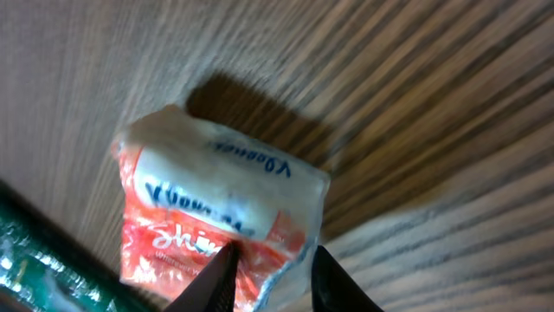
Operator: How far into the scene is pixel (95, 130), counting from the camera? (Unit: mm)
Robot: 116 mm.
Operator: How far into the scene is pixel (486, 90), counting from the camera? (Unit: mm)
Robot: 61 mm.
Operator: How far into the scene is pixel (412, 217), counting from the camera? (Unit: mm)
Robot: 84 mm.
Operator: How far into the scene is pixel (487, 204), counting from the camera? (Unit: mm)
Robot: 74 mm.
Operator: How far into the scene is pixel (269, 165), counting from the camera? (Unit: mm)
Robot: 82 mm.
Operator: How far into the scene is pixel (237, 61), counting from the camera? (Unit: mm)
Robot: 78 mm.
